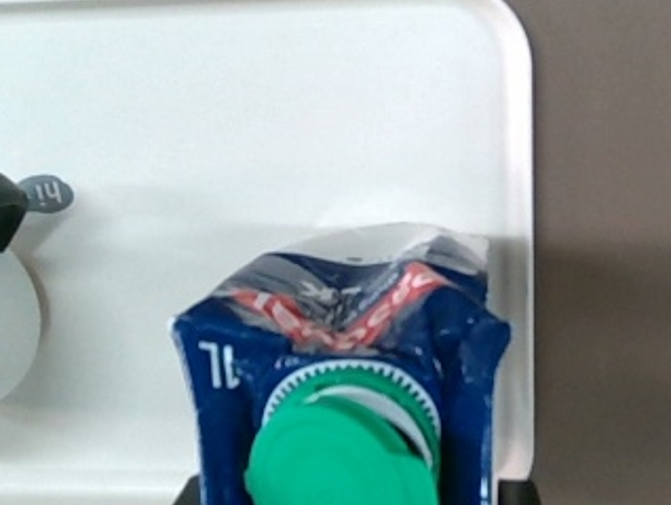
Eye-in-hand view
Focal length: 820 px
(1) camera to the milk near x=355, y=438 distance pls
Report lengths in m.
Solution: The depth is 0.12 m.
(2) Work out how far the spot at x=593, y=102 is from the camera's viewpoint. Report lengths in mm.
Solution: 305 mm from the camera.
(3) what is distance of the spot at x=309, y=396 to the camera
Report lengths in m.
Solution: Roughly 0.13 m.
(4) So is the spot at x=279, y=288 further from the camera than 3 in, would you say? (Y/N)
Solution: Y
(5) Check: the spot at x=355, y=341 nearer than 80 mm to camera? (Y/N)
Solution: N
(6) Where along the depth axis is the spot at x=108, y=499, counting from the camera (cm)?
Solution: Maybe 38 cm.
